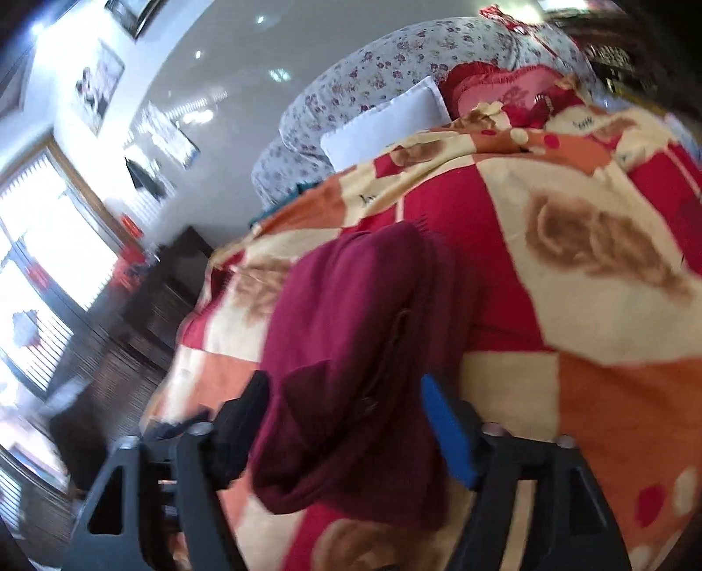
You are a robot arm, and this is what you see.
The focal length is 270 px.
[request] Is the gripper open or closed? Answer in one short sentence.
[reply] The gripper is open, with its two fingers apart.
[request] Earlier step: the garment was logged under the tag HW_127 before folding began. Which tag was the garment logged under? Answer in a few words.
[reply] Tag HW_127
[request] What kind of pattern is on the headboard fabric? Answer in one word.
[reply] Floral
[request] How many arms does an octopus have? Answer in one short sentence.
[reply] An octopus has eight arms.
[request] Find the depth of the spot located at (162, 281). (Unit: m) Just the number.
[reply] 1.49
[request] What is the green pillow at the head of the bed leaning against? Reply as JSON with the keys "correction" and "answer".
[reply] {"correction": "The pillow is white, not green.", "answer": "the padded headboard"}
